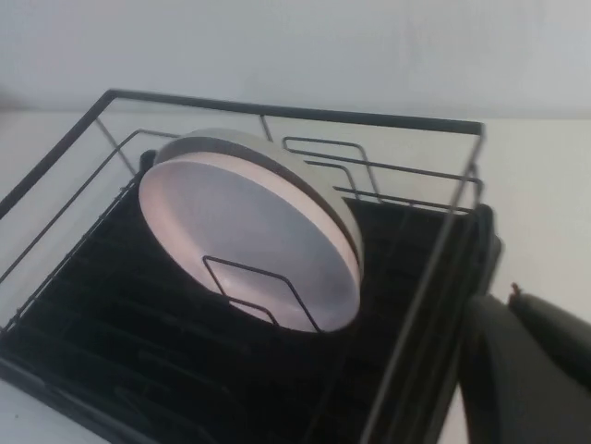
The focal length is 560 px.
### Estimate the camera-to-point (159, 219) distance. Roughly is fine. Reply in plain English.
The distance from the camera to point (159, 219) is 47 centimeters.

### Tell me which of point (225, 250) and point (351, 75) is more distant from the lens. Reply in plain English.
Comparing point (225, 250) with point (351, 75), the object at greater depth is point (351, 75).

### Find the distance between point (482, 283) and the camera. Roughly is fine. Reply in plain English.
Point (482, 283) is at a depth of 45 centimeters.

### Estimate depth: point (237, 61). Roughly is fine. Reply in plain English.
Measured from the camera, point (237, 61) is 70 centimeters away.

